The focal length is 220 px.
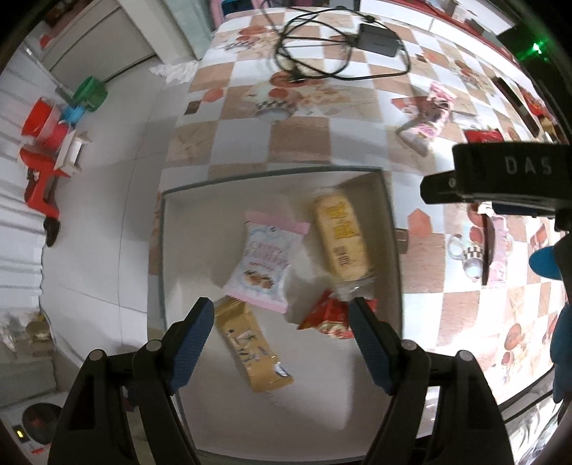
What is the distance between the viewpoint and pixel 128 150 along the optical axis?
81.9 centimetres

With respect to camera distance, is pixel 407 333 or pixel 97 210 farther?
pixel 97 210

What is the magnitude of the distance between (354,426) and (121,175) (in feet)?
3.86

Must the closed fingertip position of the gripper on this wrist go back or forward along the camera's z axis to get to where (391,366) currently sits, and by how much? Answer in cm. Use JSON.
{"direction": "back", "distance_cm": 7.0}

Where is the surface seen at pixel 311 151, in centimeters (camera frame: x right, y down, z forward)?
(2.9, -8.7, 19.4)

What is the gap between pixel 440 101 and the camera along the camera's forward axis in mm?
159

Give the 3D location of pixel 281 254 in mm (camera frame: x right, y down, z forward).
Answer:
(1, 7, 169)

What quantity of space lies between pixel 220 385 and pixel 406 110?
35.3 cm

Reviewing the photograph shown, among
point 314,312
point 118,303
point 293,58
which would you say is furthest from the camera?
point 118,303

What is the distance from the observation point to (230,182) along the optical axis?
0.563 feet

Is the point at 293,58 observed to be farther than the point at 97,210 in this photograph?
No

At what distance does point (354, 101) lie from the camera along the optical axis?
0.634 ft

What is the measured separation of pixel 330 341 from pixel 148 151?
40.19 inches

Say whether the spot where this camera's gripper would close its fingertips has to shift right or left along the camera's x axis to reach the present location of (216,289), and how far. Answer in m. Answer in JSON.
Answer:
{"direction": "left", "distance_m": 0.057}

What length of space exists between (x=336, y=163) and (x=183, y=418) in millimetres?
322

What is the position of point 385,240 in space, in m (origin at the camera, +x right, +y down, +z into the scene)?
(0.088, -0.004, 0.171)

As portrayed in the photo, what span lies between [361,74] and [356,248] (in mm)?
216

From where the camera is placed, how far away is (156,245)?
202mm

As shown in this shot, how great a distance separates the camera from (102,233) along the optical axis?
79.7 centimetres

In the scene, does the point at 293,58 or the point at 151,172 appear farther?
the point at 151,172

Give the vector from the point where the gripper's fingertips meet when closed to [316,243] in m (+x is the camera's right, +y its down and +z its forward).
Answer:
(0.030, -0.036, 0.049)

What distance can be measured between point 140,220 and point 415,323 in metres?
0.94

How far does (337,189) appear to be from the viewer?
0.18 metres

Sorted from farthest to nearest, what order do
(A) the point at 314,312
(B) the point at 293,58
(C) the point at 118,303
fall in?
(C) the point at 118,303 > (B) the point at 293,58 > (A) the point at 314,312

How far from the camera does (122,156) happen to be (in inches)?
32.33

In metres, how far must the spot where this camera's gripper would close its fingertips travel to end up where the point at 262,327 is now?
0.06

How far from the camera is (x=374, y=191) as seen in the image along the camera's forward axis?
0.18 meters
